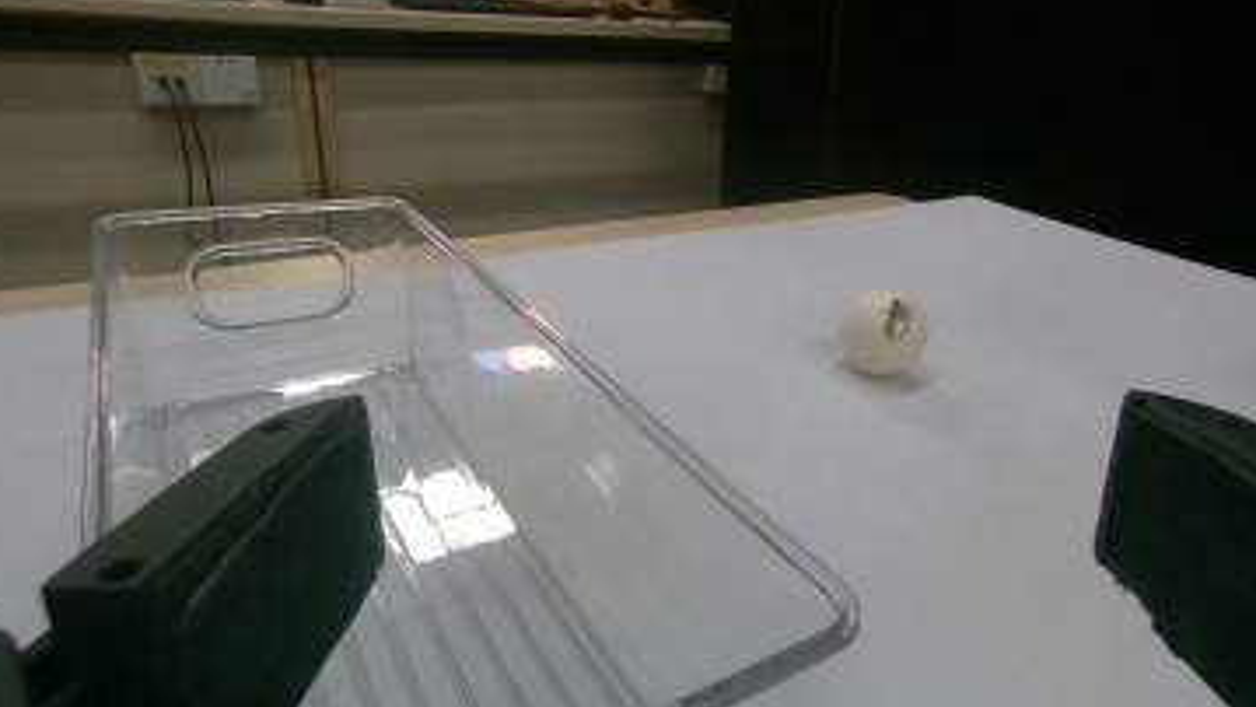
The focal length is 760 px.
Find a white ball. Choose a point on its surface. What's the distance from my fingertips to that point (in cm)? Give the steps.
Where the fingertips would meet: pixel (726, 425), depth ≈ 11.4 cm
White ball: pixel (886, 323), depth ≈ 33.3 cm
Forward = object depth − fingertip depth = 33.3 − 11.4 = 21.9 cm
Right of the fingertips ≈ 8.9 cm
Down from the fingertips ≈ -3.0 cm
Total distance = √(forward² + right² + down²) = √(21.9² + 8.9² + (-3.0)²) = 23.8 cm
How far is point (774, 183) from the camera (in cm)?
154.8
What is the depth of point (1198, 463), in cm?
7.1
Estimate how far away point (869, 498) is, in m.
0.27
